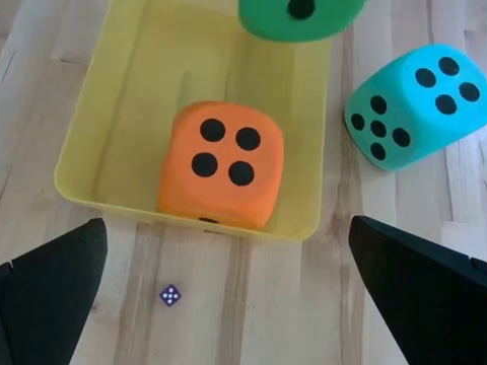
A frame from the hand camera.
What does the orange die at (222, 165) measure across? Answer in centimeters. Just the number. 7.8
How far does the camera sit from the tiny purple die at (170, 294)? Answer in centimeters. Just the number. 26.8
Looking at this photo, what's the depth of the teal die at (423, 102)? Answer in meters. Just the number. 0.251
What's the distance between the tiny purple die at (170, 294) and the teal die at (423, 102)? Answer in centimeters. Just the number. 24.8
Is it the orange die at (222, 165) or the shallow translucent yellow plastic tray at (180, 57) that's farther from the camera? shallow translucent yellow plastic tray
